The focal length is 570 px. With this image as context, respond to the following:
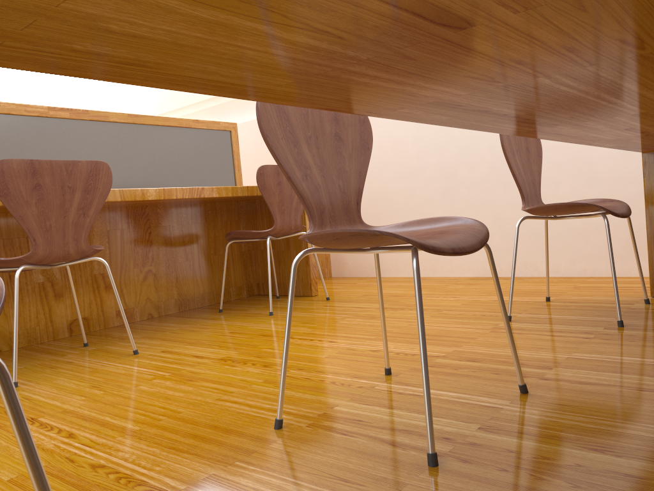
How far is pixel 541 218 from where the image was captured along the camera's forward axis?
6.66 feet

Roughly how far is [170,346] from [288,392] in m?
0.85

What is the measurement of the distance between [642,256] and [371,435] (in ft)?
7.17

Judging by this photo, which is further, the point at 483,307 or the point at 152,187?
the point at 152,187

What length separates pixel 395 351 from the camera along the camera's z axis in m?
1.72

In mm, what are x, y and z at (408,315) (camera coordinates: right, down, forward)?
(327, 281, 2277)

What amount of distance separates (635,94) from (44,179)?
1650 mm

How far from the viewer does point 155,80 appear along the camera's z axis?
500mm

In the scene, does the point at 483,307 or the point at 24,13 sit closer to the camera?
the point at 24,13

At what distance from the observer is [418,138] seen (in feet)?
11.2

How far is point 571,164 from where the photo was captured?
288cm

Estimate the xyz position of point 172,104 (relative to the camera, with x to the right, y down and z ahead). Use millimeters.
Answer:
(-1352, -1229, 4943)

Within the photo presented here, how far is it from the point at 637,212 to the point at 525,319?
113 centimetres

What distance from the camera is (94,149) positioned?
2670 millimetres

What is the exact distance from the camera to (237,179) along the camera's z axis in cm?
333

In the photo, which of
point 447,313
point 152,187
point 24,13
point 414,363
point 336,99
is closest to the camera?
point 24,13

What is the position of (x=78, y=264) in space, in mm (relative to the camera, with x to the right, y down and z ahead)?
(-1115, 85, 2544)

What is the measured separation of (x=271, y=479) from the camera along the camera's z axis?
0.94 meters

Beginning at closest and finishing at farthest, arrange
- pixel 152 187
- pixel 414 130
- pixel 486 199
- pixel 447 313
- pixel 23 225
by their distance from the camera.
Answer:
pixel 23 225 → pixel 447 313 → pixel 152 187 → pixel 486 199 → pixel 414 130

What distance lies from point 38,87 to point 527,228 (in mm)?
6131

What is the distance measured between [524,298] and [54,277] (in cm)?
203

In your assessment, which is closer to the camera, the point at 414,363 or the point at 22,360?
the point at 414,363

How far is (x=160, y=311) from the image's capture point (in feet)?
9.37
